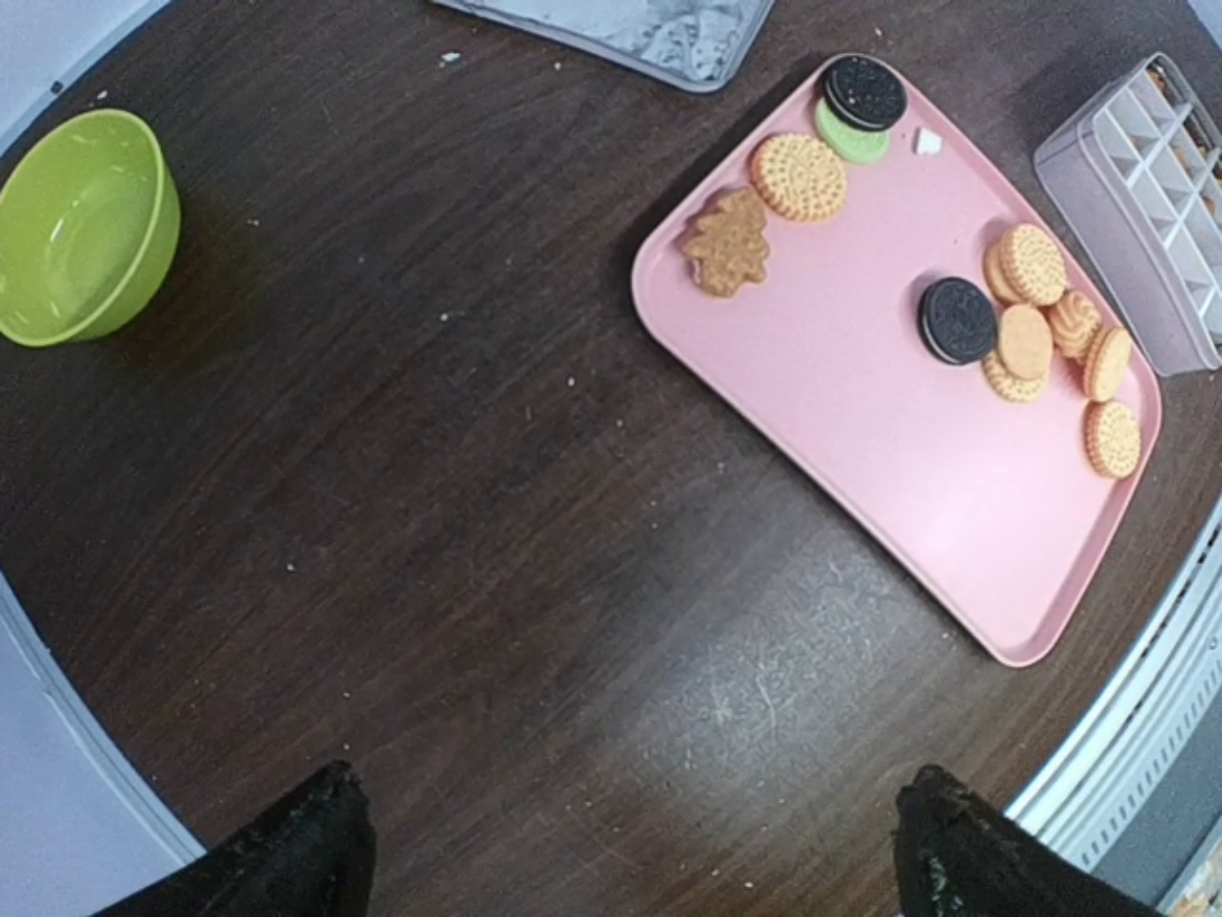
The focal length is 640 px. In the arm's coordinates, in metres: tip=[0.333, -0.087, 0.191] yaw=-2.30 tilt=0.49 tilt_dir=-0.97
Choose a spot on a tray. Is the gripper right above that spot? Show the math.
Tray: pixel (978, 488)
Spot straight below the gripper: (579, 619)
Offset right in the picture: about 0.207 m
Offset up in the picture: about 0.059 m
Picture right, in the arm's axes = (cos(yaw), sin(yaw)) = (cos(-2.30), sin(-2.30)) = (-0.666, -0.746)
Picture up, in the arm's axes = (-sin(yaw), cos(yaw)) = (0.746, -0.666)
Move = offset right * picture right + offset up * picture up = 0.207 * (-0.666, -0.746) + 0.059 * (0.746, -0.666) = (-0.094, -0.194) m
New position = tip + move = (0.333, -0.087) + (-0.094, -0.194) = (0.239, -0.281) m
Length of the move = sqrt((-0.094)^2 + (-0.194)^2) = 0.216 m
Lined up (within 0.02 m)? 0.216 >= 0.02, so no
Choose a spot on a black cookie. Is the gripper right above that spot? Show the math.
Black cookie: pixel (957, 310)
Spot straight below the gripper: (579, 619)
Offset right in the picture: about 0.188 m
Offset up in the picture: about 0.149 m
Picture right, in the arm's axes = (cos(yaw), sin(yaw)) = (cos(-2.30), sin(-2.30)) = (-0.666, -0.746)
Picture up, in the arm's axes = (-sin(yaw), cos(yaw)) = (0.746, -0.666)
Move = offset right * picture right + offset up * picture up = 0.188 * (-0.666, -0.746) + 0.149 * (0.746, -0.666) = (-0.014, -0.239) m
New position = tip + move = (0.333, -0.087) + (-0.014, -0.239) = (0.319, -0.326) m
Length of the move = sqrt((-0.014)^2 + (-0.239)^2) = 0.239 m
Lined up (within 0.02 m)? 0.239 >= 0.02, so no
